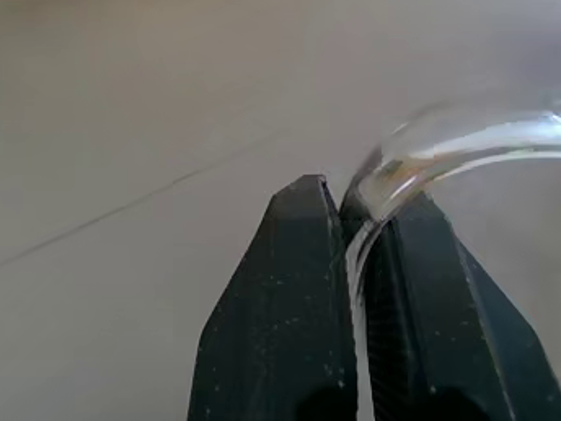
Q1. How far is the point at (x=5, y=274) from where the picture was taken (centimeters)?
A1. roughly 18.0 cm

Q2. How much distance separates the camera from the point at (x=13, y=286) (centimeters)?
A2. roughly 17.7 cm

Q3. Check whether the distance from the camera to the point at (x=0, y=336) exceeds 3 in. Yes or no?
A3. yes

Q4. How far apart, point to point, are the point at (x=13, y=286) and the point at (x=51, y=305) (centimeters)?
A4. roughly 1.4 cm

